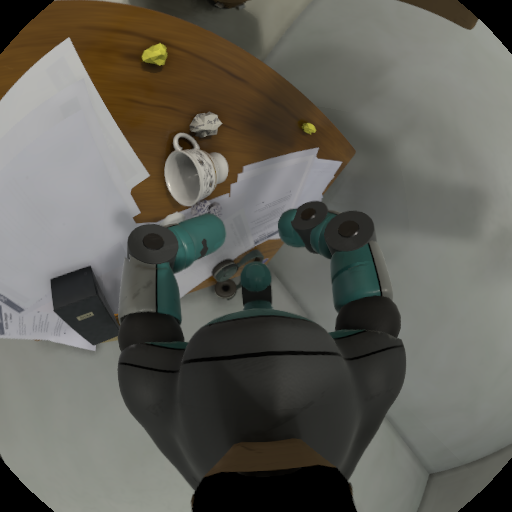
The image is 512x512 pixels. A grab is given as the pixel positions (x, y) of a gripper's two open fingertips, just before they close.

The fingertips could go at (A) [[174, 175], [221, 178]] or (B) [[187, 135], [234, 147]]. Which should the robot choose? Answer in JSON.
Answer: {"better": "A", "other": "misses"}

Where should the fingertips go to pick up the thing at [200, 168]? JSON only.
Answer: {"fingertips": [[181, 207], [203, 148]]}

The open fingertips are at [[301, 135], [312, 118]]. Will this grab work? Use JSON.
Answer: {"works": true}

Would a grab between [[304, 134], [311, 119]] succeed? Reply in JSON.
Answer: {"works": true}

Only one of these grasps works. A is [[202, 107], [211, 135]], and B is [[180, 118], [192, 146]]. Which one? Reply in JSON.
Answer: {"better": "A", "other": "slips"}

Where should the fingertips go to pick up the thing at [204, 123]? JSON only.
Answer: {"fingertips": [[188, 115], [218, 131]]}

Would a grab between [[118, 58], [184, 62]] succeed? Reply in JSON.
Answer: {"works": true}

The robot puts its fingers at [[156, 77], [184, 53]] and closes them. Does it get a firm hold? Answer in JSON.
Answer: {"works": false, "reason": "slips"}

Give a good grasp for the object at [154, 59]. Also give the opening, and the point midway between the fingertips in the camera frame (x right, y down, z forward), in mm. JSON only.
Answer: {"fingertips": [[153, 35], [155, 75]], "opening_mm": 47, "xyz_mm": [-98, -192, 98]}

